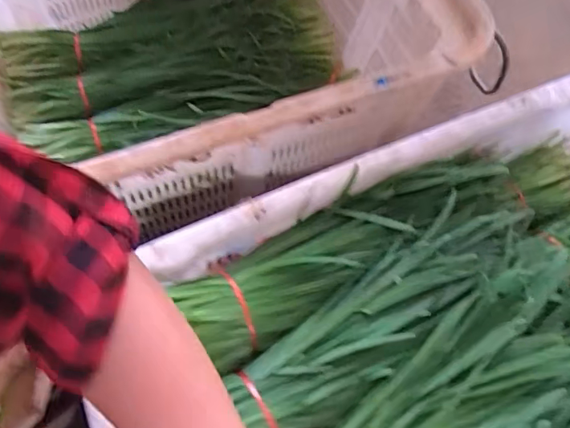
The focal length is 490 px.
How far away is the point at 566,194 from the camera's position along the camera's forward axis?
65.7 cm

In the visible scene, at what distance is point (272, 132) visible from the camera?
56.0 centimetres

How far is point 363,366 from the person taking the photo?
1.512ft

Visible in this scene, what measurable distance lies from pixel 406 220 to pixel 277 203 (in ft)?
0.48

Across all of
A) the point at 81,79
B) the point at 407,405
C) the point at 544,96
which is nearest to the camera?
the point at 407,405

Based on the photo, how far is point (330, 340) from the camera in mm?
467

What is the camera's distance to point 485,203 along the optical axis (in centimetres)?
61.5

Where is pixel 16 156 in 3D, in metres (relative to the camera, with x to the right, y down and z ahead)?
(-0.128, -0.027, 0.219)

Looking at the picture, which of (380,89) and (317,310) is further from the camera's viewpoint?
(380,89)

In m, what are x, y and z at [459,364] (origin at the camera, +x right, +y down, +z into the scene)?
(0.149, 0.129, 0.460)

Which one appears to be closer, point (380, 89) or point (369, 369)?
point (369, 369)

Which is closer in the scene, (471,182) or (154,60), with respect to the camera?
(471,182)

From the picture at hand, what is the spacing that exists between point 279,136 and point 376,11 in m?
0.38

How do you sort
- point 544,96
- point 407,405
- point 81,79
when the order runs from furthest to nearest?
1. point 81,79
2. point 544,96
3. point 407,405

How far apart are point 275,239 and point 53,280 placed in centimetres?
31.8

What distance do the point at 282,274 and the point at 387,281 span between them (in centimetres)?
10.3

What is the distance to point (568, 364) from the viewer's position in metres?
0.47

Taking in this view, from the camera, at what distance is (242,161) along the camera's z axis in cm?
62.7

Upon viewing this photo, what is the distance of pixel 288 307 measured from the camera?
0.49 m

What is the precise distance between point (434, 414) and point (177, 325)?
0.922 ft

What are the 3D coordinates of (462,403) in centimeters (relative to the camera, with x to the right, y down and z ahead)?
(14.7, 15.8, 45.0)

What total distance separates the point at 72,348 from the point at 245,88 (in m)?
0.61

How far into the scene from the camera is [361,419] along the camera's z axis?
44.9cm
